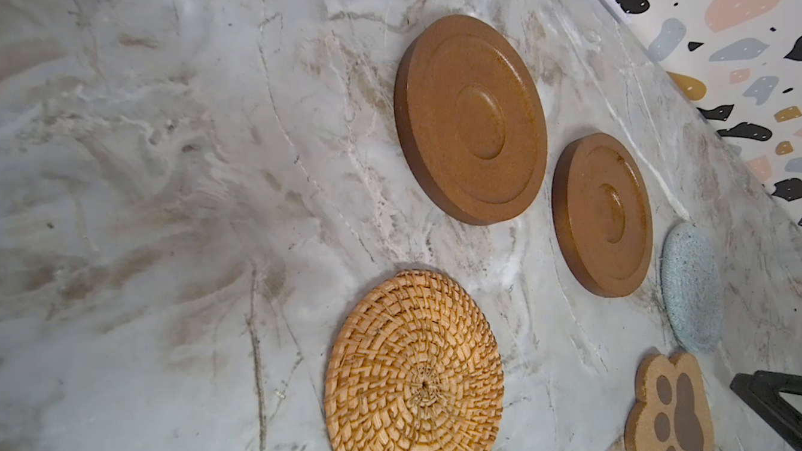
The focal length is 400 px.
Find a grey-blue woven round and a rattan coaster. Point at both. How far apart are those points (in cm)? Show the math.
Grey-blue woven round: pixel (689, 278), depth ≈ 34.6 cm
Rattan coaster: pixel (414, 383), depth ≈ 19.0 cm
Offset in the image plane ≈ 26.2 cm
Depth offset = 34.6 - 19.0 = 15.6 cm
Straight-line distance = √(offset in the image plane² + depth offset²) = √(26.2² + 15.6²) = 30.5 cm
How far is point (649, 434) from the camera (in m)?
0.29
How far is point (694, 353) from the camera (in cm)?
35.2
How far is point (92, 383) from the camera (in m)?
0.13
